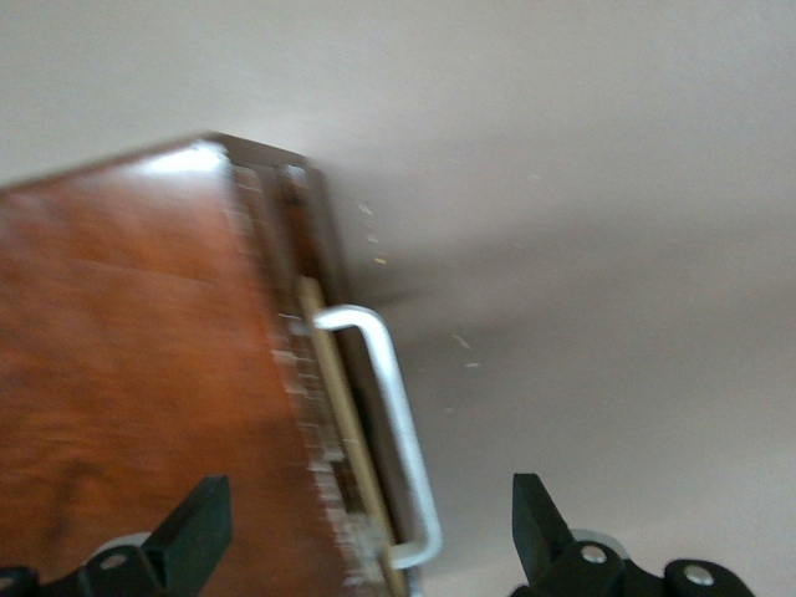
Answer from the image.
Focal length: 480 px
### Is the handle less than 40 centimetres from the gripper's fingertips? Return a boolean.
true

